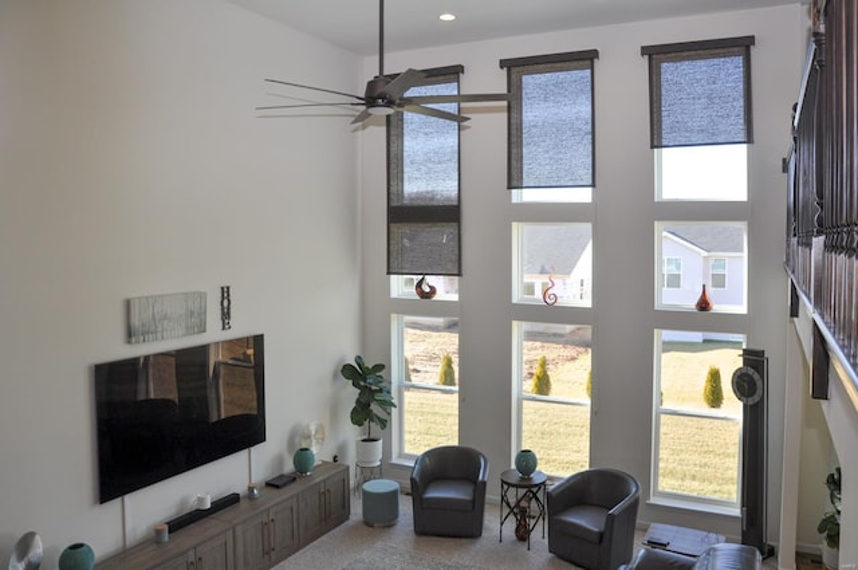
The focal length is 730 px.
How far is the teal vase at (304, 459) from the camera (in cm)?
734.4
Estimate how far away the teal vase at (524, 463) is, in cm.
710.9
